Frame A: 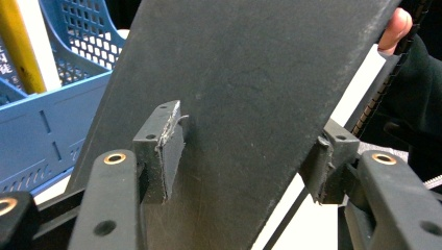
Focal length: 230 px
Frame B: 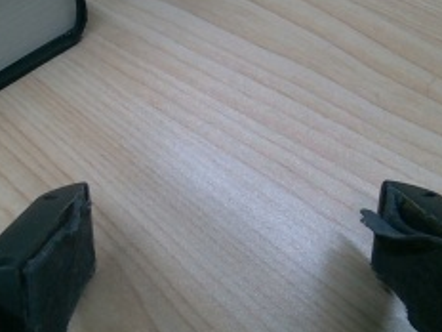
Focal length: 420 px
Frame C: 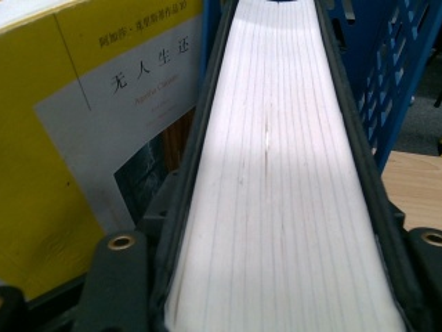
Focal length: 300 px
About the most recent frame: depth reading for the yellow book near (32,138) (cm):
9.3
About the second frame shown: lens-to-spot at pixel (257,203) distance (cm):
11.4
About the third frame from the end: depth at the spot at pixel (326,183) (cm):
7.7
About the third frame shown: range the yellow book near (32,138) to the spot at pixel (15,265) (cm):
4.5
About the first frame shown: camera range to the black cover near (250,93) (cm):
9.0
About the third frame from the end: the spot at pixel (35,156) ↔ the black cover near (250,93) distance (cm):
21.4
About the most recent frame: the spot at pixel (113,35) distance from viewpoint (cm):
10.2
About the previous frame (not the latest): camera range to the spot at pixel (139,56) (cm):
14.0
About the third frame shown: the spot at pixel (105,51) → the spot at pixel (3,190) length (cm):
5.3
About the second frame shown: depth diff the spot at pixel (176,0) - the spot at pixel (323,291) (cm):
5.5
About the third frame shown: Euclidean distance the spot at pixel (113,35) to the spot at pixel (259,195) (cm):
7.4
